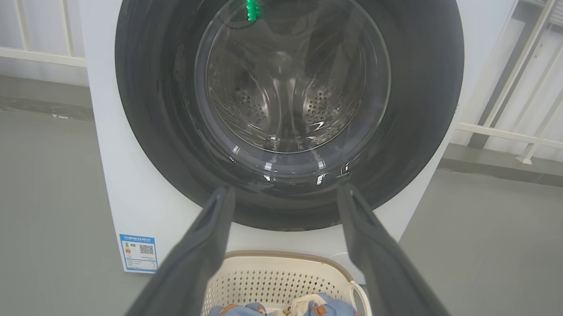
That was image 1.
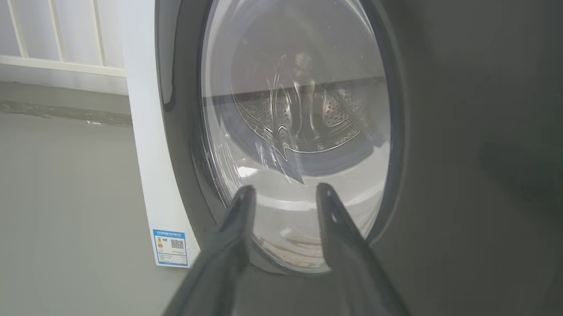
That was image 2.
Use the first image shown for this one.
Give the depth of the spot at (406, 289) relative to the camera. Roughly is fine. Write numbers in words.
Sixty millimetres

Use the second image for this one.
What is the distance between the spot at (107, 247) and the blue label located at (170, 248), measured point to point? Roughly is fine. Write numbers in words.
Two hundred eighteen millimetres

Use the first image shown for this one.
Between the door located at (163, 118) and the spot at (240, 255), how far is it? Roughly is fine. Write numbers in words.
Three hundred nine millimetres

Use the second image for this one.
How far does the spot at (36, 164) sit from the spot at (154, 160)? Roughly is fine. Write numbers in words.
Eight hundred ten millimetres

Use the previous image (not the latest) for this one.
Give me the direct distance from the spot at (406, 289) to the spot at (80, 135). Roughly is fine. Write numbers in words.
One thousand four hundred six millimetres

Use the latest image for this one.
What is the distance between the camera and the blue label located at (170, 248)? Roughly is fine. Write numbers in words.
Six hundred six millimetres

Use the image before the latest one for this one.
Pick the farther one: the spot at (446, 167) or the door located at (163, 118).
The spot at (446, 167)

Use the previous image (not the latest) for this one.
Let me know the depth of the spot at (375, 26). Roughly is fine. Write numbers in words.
Three hundred sixty millimetres

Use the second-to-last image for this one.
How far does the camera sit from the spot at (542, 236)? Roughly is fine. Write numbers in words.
Nine hundred eighty-nine millimetres

